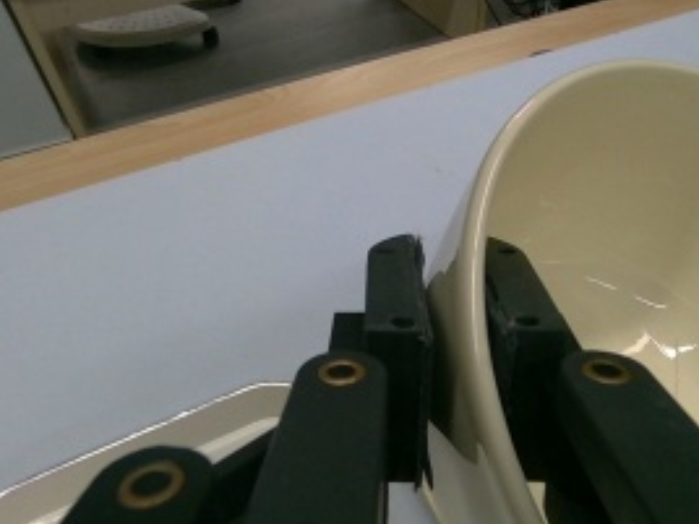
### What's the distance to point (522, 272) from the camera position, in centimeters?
9.0

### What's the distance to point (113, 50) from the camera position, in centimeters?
179.4

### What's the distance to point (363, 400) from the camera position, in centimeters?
6.6

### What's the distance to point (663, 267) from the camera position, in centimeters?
16.0

